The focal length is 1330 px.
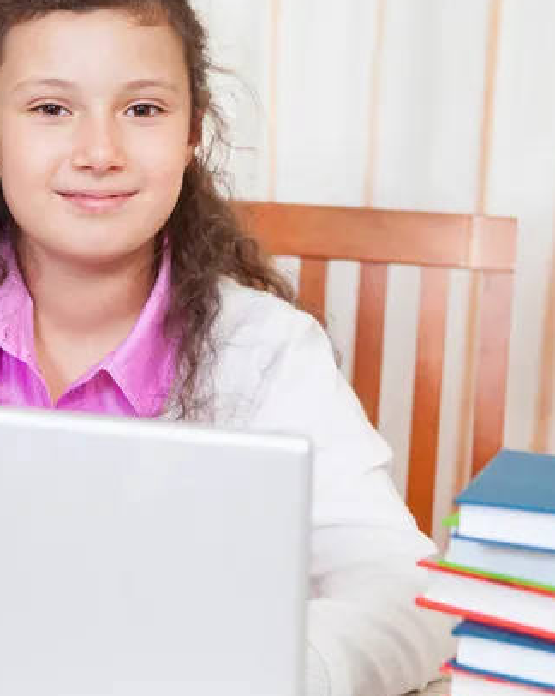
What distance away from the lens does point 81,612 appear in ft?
1.82

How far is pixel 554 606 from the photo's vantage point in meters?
0.62

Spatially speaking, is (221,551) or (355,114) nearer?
(221,551)

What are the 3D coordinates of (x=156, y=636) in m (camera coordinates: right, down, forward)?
(-0.05, 0.12, 0.55)

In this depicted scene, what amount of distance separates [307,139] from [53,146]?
47.6 inches

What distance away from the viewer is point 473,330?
236 cm

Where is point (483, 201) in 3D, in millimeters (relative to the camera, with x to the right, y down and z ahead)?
(356, -252, 2311)

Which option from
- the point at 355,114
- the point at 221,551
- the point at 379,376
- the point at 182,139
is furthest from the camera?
the point at 355,114

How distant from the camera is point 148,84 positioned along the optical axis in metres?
1.19

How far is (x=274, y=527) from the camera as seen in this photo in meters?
0.53

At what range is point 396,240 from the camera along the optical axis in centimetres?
143

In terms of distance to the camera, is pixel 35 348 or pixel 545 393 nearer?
pixel 35 348

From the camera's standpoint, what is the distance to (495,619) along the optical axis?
62 cm

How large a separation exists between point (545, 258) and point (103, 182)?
1.29 meters

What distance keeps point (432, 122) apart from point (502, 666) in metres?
1.77

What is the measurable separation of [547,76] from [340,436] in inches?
49.2

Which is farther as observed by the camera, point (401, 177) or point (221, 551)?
point (401, 177)

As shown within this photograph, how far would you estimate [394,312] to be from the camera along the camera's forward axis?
2347 mm

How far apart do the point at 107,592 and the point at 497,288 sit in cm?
92

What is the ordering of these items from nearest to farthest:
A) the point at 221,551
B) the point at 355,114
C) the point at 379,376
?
the point at 221,551, the point at 379,376, the point at 355,114

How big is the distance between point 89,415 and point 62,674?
0.11 meters

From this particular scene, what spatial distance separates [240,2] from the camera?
2.34 meters

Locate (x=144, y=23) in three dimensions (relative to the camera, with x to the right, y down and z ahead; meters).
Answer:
(-0.12, -0.29, 1.20)
